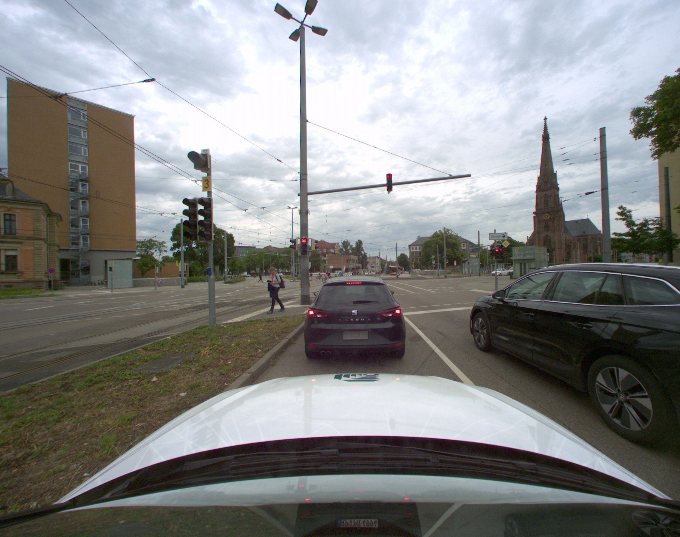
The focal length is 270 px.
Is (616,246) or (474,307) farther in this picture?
(616,246)

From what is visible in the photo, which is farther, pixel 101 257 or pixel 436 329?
pixel 101 257

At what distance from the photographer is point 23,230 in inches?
1366

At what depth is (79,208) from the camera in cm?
5865

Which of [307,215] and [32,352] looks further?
[307,215]

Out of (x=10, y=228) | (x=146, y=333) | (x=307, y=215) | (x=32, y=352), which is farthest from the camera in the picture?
(x=10, y=228)

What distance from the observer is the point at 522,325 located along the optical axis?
3754 mm

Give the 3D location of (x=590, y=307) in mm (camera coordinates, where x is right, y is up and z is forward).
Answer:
(2647, -410, 2758)

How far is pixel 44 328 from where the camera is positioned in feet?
30.8

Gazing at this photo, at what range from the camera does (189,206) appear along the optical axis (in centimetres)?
718

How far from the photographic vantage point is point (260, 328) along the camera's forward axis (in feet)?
23.9

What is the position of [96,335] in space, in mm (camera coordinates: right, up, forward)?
(-6813, -1855, 8026)

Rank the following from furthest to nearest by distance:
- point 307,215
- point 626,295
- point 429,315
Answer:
1. point 307,215
2. point 429,315
3. point 626,295

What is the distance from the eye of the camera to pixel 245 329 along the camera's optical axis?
276 inches

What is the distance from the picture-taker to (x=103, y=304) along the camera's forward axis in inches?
695

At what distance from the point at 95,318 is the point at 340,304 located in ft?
39.9

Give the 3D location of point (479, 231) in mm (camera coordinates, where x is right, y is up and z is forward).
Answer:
(27915, 7244, 53393)

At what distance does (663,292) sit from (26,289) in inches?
2018

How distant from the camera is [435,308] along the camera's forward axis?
11.0 metres

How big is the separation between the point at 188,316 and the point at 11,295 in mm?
31087

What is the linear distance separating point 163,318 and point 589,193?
2509 centimetres

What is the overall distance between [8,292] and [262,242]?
26941 millimetres

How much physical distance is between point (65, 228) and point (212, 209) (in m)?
71.8
